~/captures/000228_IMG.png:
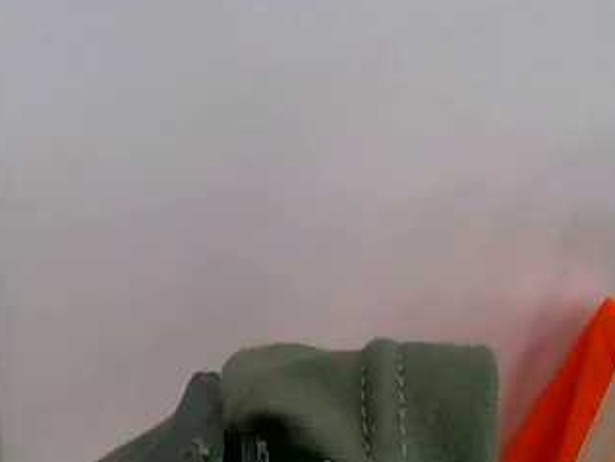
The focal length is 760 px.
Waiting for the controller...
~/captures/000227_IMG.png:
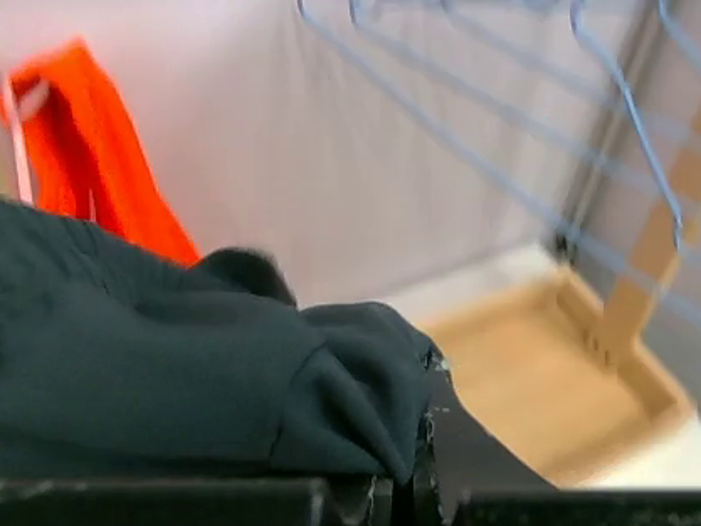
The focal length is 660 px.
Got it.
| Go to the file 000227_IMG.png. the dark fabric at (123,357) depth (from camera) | 4.3 inches |
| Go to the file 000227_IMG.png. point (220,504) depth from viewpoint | 1.3 inches |
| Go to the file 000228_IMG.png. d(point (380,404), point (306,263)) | 23.4 inches |
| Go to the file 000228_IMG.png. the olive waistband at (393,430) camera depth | 4.3 inches |
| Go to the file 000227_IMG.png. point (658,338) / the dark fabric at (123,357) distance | 33.4 inches |
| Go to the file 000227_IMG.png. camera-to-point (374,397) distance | 4.2 inches |
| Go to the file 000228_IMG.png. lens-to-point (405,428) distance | 4.3 inches |
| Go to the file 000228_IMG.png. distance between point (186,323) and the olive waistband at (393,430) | 25.5 inches |
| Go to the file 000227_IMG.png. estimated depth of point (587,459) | 25.6 inches |
